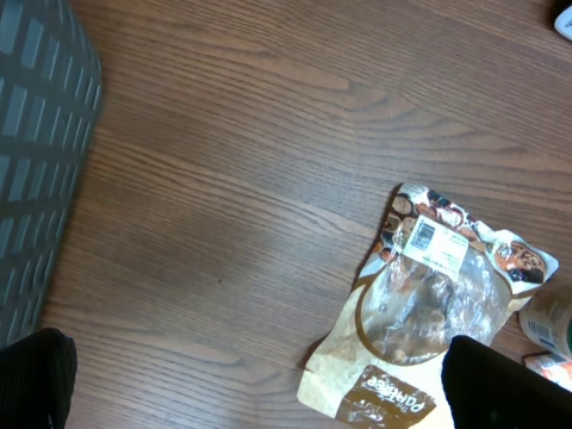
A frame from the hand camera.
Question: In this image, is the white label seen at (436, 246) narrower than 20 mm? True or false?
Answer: False.

